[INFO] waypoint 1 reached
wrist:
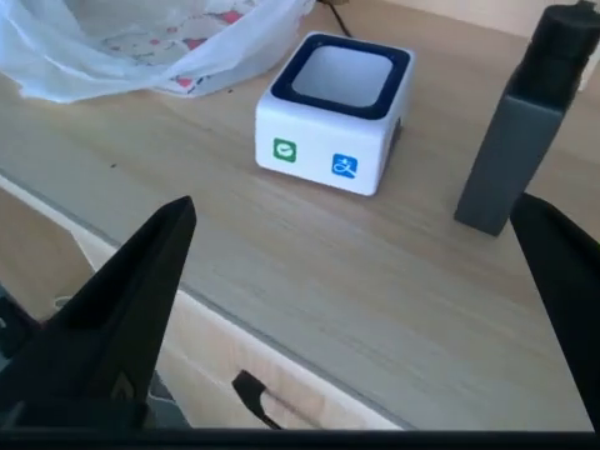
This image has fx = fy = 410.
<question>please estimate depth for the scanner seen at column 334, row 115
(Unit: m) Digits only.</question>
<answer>0.270</answer>
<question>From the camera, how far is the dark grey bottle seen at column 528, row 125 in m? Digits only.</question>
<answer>0.209</answer>
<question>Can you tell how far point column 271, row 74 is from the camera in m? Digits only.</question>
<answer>0.429</answer>
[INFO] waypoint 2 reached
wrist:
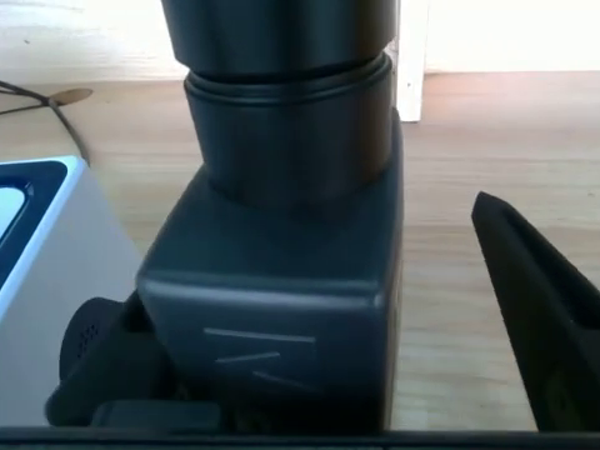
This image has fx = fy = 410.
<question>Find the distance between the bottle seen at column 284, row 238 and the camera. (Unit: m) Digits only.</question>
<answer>0.059</answer>
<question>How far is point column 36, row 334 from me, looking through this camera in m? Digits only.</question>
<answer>0.120</answer>
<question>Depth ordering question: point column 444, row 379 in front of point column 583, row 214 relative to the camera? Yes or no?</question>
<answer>Yes.</answer>
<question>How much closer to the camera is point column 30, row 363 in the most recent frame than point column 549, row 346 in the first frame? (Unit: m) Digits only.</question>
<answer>0.107</answer>
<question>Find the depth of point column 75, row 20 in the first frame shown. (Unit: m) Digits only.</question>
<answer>0.458</answer>
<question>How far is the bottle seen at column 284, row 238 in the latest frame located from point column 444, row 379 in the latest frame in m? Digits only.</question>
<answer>0.110</answer>
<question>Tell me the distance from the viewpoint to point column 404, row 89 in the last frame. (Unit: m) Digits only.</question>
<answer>0.277</answer>
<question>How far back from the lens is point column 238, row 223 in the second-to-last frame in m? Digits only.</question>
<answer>0.290</answer>
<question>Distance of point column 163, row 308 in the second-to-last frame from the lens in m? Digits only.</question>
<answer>0.098</answer>
